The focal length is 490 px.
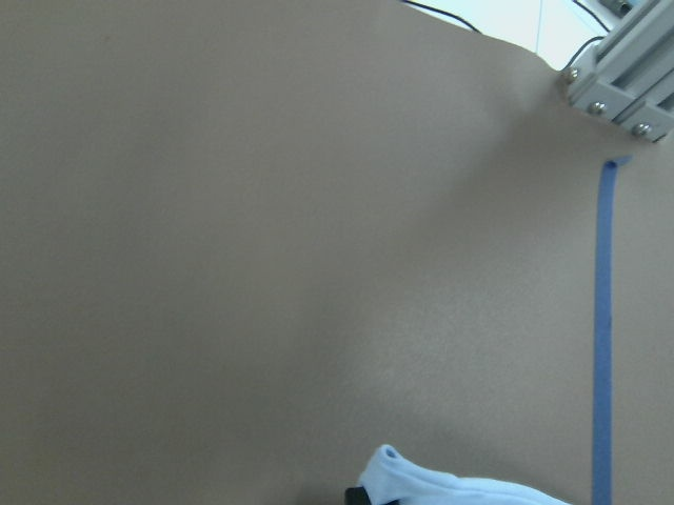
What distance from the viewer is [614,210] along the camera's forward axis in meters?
0.28

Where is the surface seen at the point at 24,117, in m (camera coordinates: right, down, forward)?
(-0.133, -0.059, 0.207)

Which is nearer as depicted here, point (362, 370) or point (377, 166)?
point (362, 370)

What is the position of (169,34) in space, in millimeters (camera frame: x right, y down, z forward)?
(-84, -111, 245)

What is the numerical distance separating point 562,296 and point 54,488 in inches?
9.05

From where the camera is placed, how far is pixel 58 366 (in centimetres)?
17.2

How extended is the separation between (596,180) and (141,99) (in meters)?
0.25

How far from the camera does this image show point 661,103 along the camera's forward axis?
11.39 inches

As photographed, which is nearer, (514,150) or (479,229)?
(479,229)

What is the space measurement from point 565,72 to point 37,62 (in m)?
0.30

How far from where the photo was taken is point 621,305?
254 mm

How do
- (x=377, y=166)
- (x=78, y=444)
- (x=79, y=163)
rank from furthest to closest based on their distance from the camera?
1. (x=377, y=166)
2. (x=79, y=163)
3. (x=78, y=444)

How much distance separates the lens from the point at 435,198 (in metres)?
0.25

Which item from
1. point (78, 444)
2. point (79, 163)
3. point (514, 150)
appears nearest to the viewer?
point (78, 444)

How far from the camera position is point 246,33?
260 millimetres

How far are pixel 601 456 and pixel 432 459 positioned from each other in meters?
0.08

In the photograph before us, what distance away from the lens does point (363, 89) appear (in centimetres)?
26.6

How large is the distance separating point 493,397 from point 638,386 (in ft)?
0.27

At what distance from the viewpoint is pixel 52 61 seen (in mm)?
221

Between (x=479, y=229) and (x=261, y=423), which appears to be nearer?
(x=261, y=423)

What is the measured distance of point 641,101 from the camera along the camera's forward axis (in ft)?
0.94

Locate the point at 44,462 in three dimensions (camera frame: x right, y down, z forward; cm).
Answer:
(-9.6, 6.8, 16.0)

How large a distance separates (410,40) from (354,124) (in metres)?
0.08
